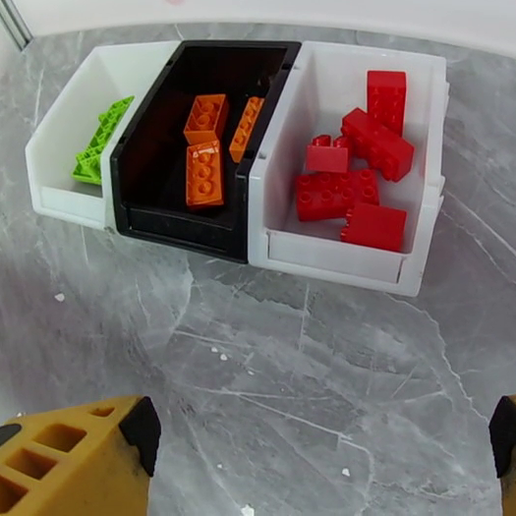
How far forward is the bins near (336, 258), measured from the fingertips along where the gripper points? ~6.8 inches
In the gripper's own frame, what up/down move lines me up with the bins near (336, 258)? down: 2.5 inches
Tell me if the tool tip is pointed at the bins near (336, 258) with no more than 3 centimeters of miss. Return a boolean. false
